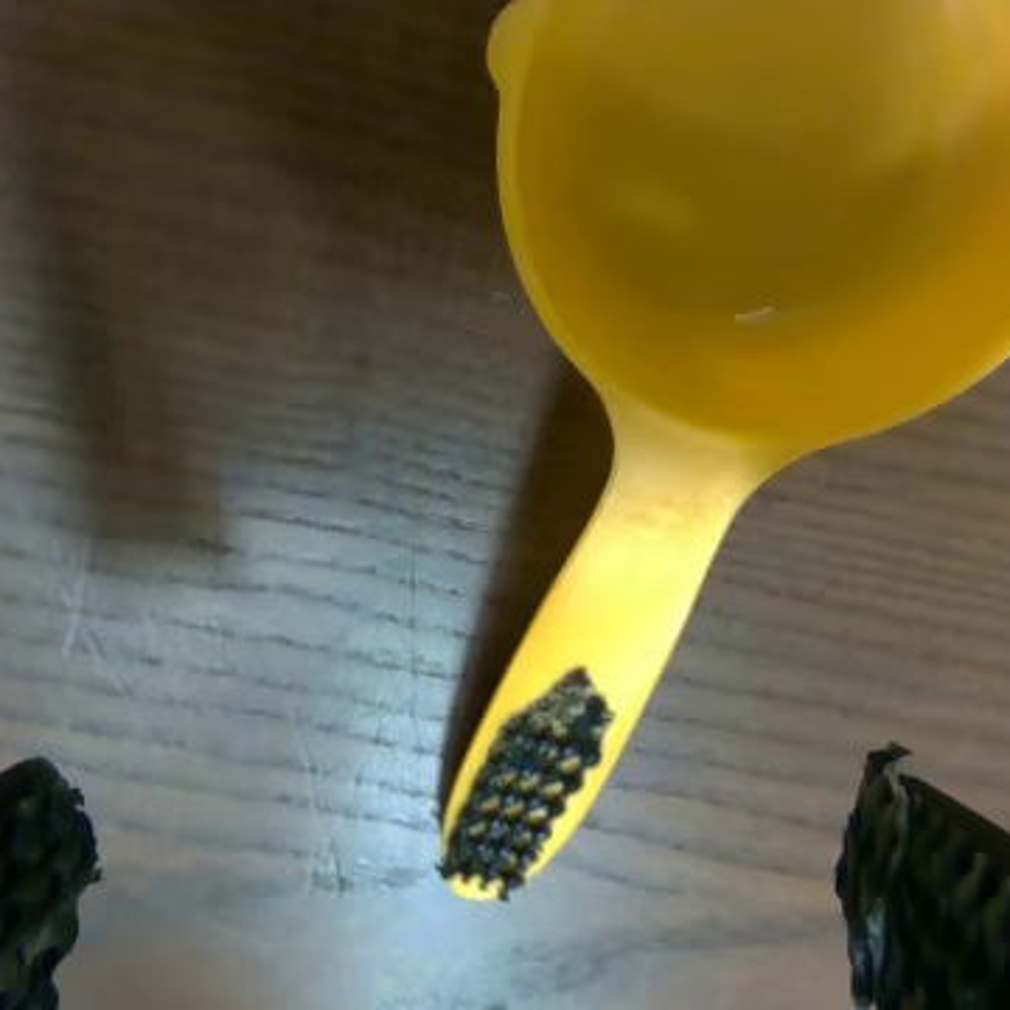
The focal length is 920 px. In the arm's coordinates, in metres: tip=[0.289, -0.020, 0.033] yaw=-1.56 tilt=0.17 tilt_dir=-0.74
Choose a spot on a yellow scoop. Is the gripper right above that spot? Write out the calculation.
Yellow scoop: at (823, 180)
Where the gripper would land: (433, 633)
Error right in the image ~ 0.051 m
Error up in the image ~ 0.065 m
Image right, in the arm's axes = (cos(yaw), sin(yaw)) = (cos(-1.56), sin(-1.56)) = (0.011, -1.000)
Image up, in the arm's axes = (-sin(yaw), cos(yaw)) = (1.000, 0.011)
Move = error right * image right + error up * image up = 0.051 * (0.011, -1.000) + 0.065 * (1.000, 0.011) = (0.066, -0.050) m
Goal = tip + move = (0.289, -0.020) + (0.066, -0.050) = (0.355, -0.070) m
Length of the move = sqrt(0.066**2 + (-0.050)**2) = 0.083 m
Lined up (within 0.02 m)? 0.083 >= 0.02, so no
